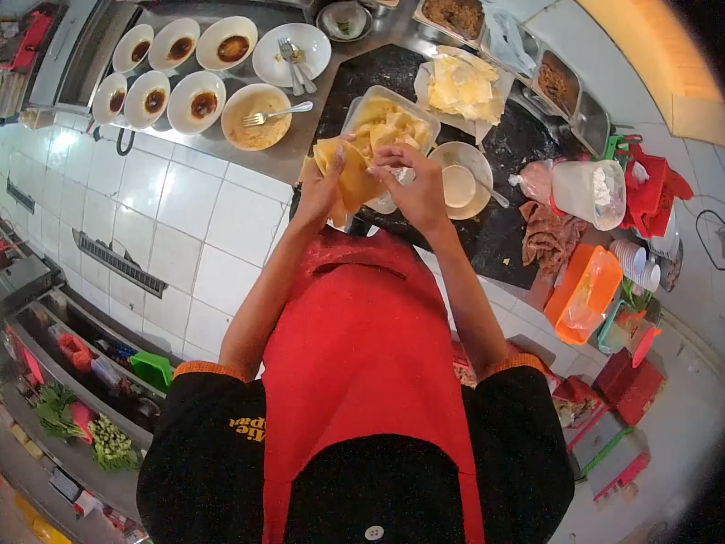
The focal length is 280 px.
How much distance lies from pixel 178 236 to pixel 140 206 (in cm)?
36.5

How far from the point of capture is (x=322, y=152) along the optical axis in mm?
380

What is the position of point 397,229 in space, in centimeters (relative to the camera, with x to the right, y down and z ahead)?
(8.3, -9.9, 65.5)

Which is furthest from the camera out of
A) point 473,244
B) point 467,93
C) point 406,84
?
point 473,244

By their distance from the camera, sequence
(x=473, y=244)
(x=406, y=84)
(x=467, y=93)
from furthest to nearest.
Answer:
1. (x=473, y=244)
2. (x=406, y=84)
3. (x=467, y=93)

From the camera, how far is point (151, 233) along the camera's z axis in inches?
54.83

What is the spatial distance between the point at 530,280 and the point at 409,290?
50.6cm

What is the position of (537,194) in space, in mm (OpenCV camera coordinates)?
(453, -195, 594)

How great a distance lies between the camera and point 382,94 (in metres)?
0.503

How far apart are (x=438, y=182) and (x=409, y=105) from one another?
0.271m

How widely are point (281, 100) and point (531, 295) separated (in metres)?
0.852

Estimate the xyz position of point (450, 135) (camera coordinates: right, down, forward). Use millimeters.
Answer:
(217, -321, 588)

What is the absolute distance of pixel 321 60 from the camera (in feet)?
1.590

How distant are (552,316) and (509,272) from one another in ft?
0.725

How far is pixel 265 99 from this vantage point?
0.515 metres

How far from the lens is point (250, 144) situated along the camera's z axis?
1.733ft

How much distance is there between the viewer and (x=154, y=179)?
132.0cm

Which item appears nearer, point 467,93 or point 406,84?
point 467,93

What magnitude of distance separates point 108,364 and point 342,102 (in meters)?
2.084

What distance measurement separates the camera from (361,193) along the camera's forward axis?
1.429 feet

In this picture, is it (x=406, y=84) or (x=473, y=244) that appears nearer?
(x=406, y=84)

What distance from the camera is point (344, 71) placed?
50.8cm
